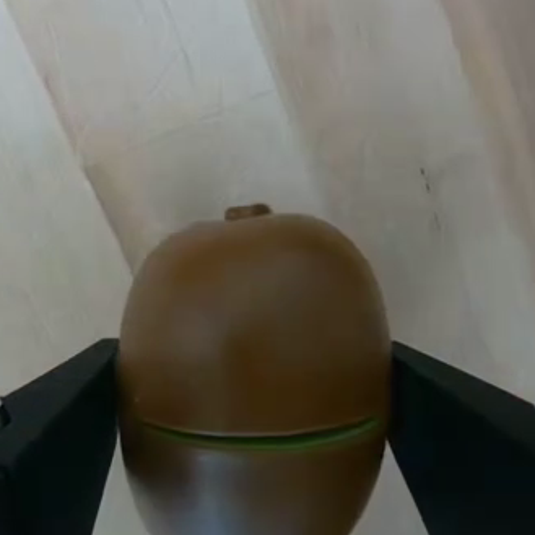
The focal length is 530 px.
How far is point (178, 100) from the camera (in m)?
0.129
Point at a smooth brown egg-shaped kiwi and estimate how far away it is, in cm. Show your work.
Position in the image: (257, 371)
Edge pixels: (119, 380), (389, 380)
Apparent span = 389 - 119 = 270 px
True span ≈ 4.9 cm
Depth = focal length × true span / apparent span = 530 × 4.9 / 270 = 9.6 cm
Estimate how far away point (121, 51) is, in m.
0.125
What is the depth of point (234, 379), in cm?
8.9
